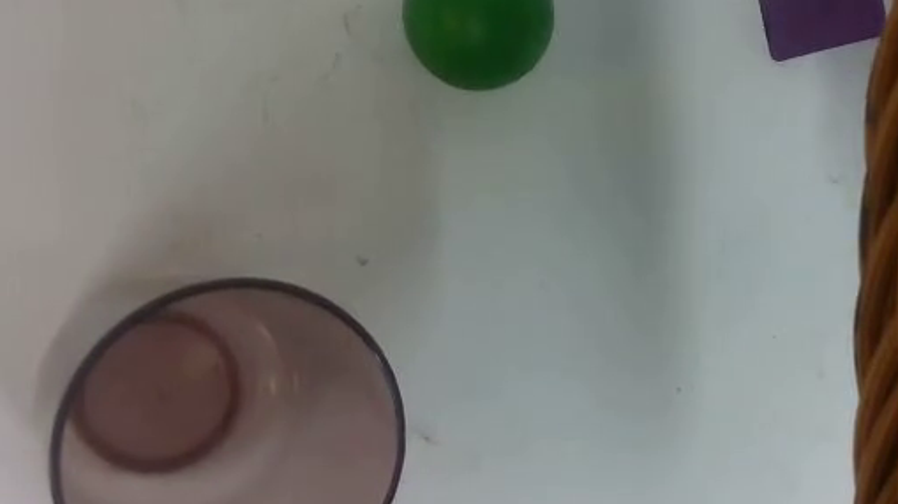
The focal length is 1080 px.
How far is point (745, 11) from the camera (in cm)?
40.4
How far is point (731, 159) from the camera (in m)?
0.40
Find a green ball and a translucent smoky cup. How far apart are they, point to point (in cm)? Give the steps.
Green ball: at (477, 13), depth ~ 31.2 cm
Translucent smoky cup: at (228, 450), depth ~ 31.2 cm
Gap in the image plane ~ 14.5 cm
Depth gap = 31.2 - 31.2 = 0.0 cm
Total distance = sqrt(gap in the image plane**2 + depth gap**2) = sqrt(14.5**2 + 0.0**2) = 14.5 cm
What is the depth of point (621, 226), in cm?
37.9
